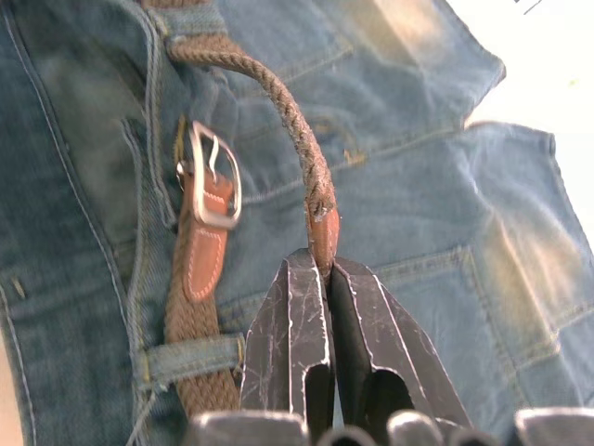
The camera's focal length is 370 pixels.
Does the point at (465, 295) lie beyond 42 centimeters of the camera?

nope

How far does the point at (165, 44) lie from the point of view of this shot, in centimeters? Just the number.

13.7

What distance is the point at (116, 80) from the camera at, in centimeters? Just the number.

17.4

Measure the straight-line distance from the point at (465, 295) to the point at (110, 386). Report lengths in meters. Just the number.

0.215

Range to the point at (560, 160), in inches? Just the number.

14.9

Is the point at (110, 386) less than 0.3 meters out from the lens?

yep

